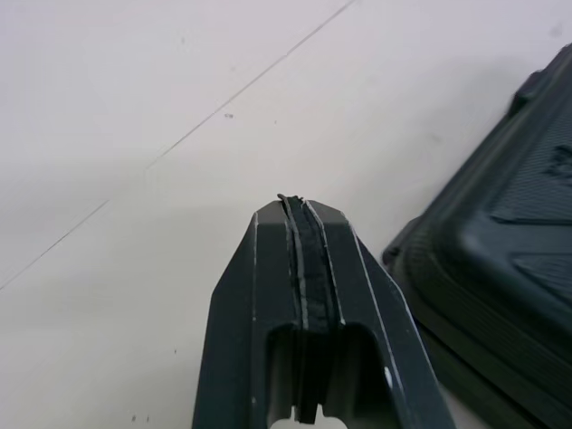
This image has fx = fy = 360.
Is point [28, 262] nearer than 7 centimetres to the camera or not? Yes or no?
No.

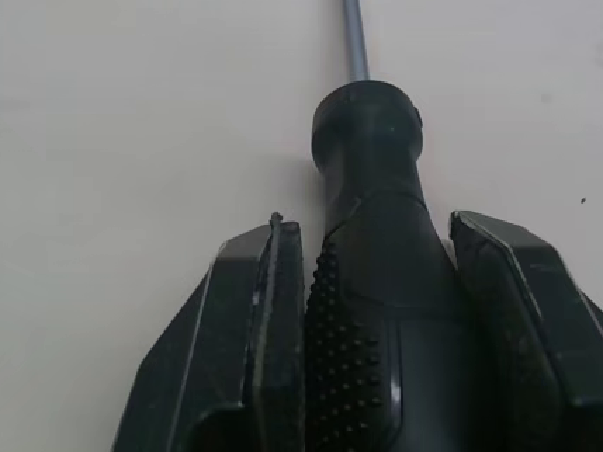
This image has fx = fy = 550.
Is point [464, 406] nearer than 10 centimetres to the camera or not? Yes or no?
Yes.

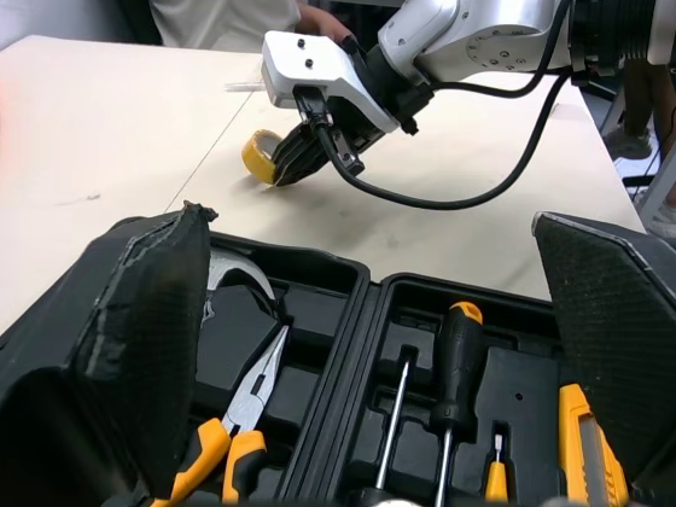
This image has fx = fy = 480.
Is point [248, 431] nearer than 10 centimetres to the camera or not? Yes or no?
No.

